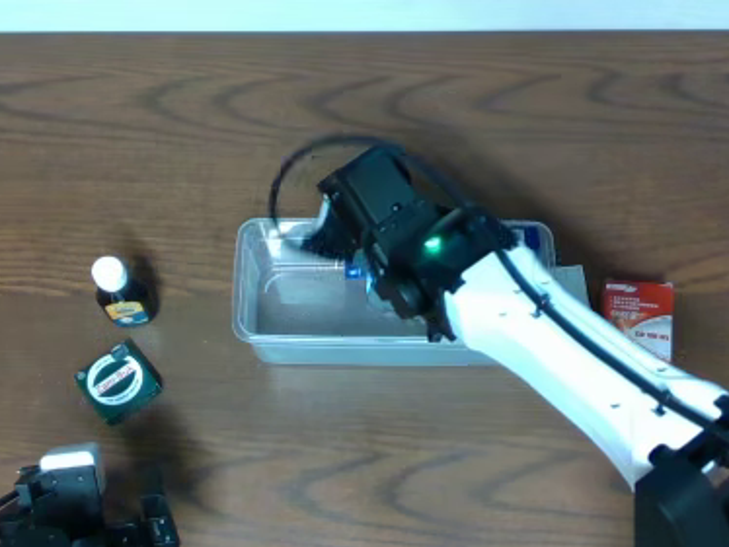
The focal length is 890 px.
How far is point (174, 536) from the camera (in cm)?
75.0
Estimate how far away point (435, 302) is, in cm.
58.8
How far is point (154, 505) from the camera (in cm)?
73.3
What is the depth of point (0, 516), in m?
0.724
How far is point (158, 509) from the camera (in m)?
0.736
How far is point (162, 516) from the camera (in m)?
0.741
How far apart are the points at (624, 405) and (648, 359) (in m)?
0.034
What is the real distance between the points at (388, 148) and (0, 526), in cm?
43.7
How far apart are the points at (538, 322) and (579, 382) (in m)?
0.048
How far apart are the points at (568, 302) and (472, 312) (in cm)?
5.9
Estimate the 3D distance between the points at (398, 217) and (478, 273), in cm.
9.8
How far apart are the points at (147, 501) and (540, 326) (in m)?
0.370
